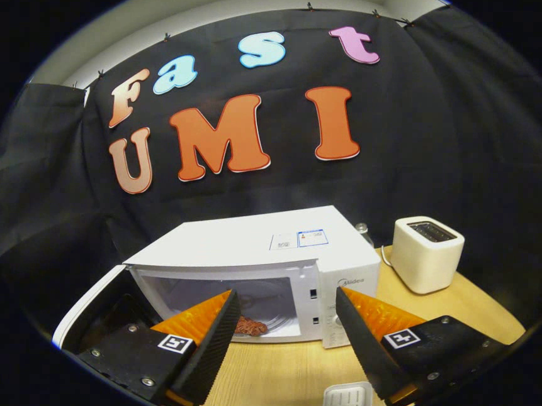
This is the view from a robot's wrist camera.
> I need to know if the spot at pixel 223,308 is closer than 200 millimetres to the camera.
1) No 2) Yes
2
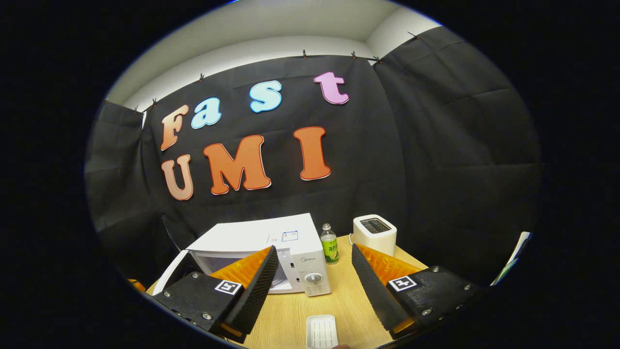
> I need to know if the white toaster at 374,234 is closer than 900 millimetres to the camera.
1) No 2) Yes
2
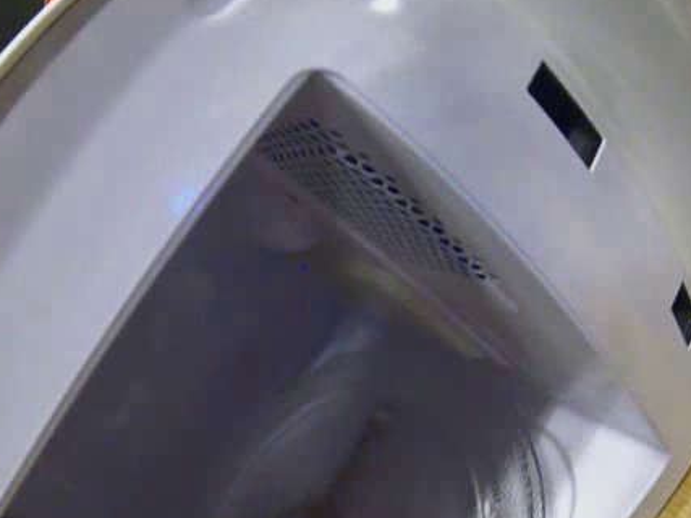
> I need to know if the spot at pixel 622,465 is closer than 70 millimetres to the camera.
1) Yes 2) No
2
